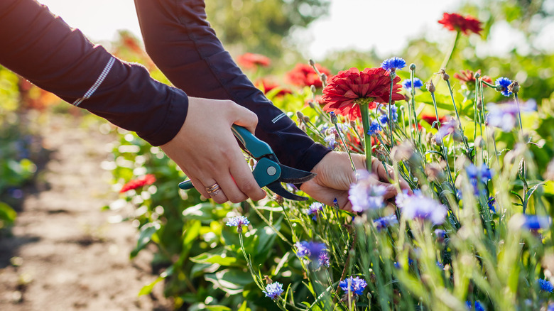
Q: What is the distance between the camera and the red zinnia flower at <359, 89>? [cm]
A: It's 52.9 cm away.
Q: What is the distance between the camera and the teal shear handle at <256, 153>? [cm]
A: It's 59.9 cm away.
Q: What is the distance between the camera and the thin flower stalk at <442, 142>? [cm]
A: It's 53.0 cm away.
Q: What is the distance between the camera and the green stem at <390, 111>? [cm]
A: It's 52.5 cm away.
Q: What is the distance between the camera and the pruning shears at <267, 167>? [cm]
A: It's 59.0 cm away.
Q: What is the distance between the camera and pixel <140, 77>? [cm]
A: It's 55.5 cm away.
